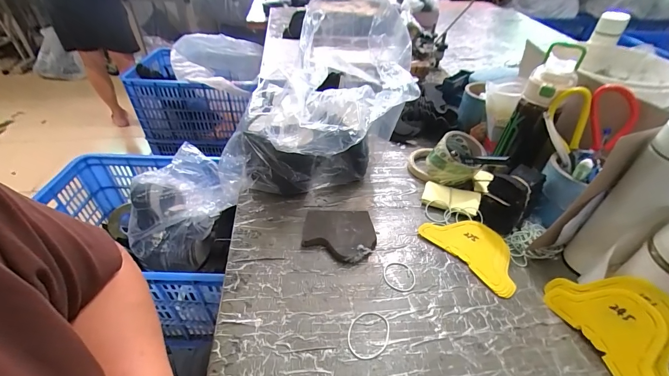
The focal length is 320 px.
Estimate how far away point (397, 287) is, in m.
0.444
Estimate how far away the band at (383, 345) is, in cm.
38.2
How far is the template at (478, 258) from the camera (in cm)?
48.6
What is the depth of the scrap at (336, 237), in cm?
48.5
